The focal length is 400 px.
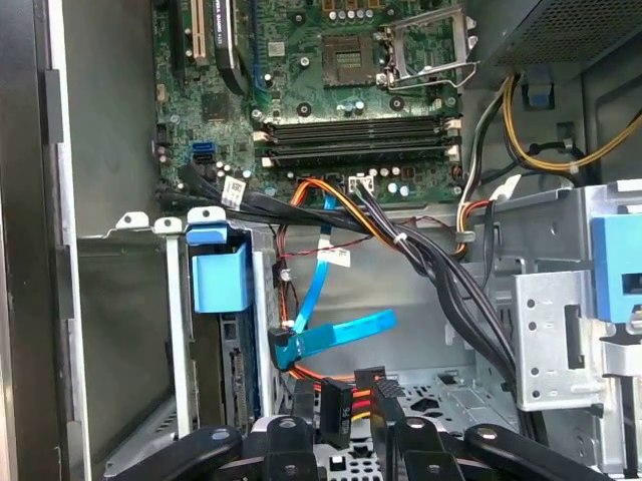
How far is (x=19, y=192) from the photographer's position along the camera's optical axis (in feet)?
0.540

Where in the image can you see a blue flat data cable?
(345, 331)

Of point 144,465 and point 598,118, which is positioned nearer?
point 144,465

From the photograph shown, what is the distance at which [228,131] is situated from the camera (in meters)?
0.321

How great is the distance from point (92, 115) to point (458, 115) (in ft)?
0.834

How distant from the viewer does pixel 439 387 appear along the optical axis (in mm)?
318

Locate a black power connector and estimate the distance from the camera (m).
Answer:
(335, 411), 0.153 m

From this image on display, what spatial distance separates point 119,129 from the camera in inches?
10.13

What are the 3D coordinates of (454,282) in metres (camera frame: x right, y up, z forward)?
(0.081, -0.022, 0.237)

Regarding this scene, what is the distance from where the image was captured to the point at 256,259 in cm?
19.1

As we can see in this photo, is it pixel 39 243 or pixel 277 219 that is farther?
pixel 277 219

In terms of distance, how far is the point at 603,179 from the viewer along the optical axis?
0.308 meters

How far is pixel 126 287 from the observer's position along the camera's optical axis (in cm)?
26.4

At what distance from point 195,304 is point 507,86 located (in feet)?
0.917

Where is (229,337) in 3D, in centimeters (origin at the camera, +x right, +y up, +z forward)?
(-4.2, -4.3, 18.7)

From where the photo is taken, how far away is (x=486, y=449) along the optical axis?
0.105 meters

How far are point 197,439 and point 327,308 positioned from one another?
0.238 meters

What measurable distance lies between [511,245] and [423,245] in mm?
53

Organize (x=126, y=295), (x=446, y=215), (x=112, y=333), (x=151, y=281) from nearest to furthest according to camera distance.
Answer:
(x=112, y=333), (x=126, y=295), (x=151, y=281), (x=446, y=215)
